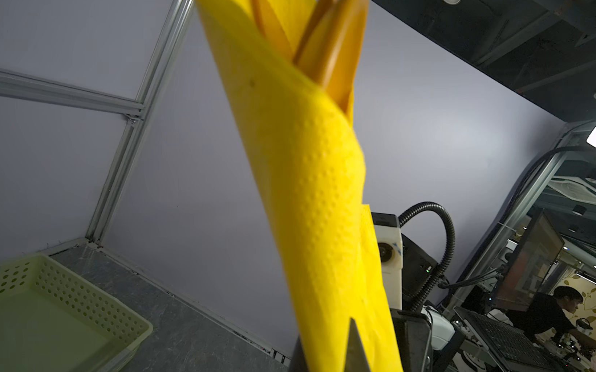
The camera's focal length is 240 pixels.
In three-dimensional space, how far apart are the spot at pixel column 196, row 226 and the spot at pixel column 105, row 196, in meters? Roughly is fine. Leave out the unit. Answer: 0.28
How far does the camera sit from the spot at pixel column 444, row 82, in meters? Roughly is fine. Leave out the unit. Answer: 0.62
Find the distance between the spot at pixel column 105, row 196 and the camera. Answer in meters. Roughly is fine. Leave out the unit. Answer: 0.78
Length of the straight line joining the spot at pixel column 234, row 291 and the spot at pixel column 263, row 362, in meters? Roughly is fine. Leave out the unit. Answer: 0.20
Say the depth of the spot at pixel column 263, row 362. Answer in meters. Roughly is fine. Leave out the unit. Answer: 0.67
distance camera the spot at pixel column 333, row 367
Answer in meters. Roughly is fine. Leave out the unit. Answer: 0.06
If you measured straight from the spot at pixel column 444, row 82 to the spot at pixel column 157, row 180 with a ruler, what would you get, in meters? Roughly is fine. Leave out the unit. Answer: 0.85
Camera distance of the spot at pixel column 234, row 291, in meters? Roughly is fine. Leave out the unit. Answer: 0.76
